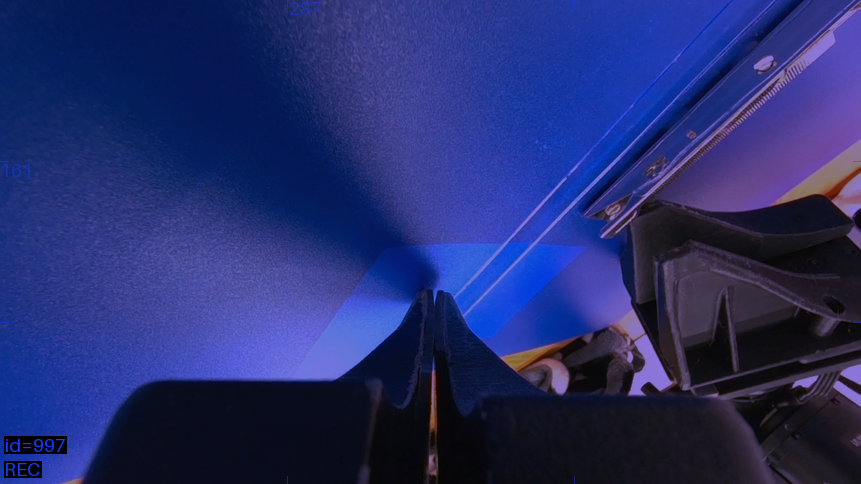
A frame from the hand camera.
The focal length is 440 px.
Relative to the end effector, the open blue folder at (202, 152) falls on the left.
